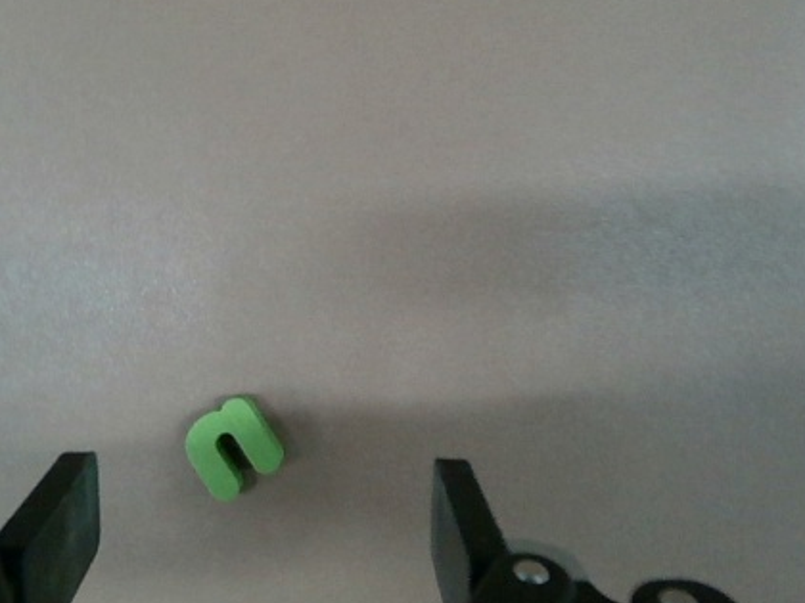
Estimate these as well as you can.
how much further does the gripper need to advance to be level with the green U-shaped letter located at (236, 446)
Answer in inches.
2.2

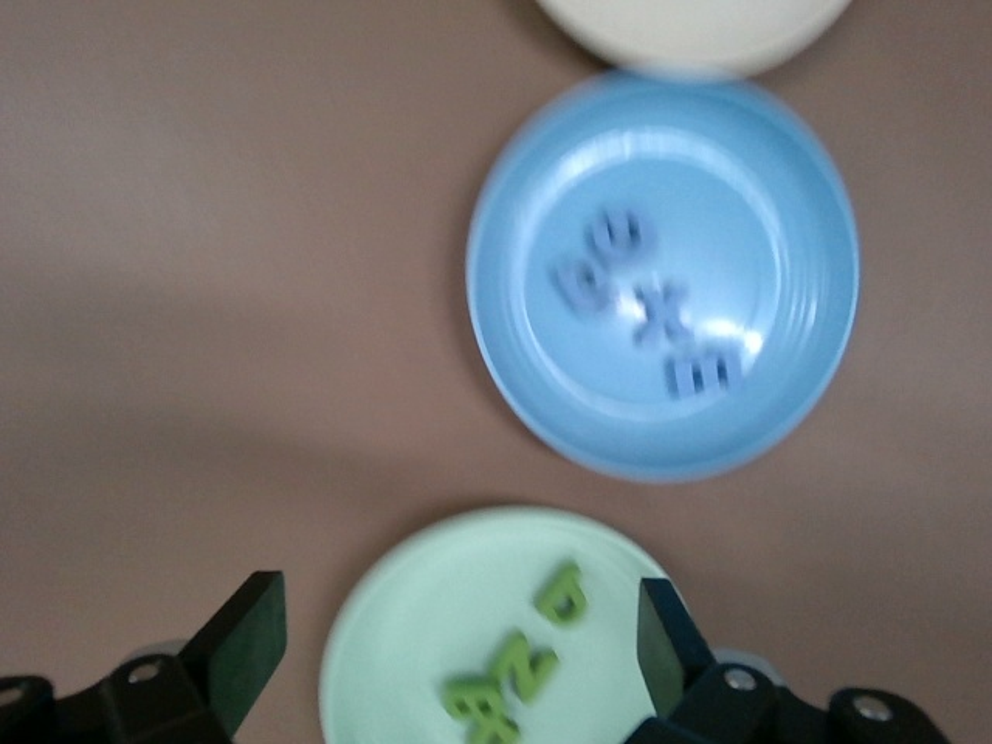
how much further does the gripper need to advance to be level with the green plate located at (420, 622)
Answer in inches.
5.4

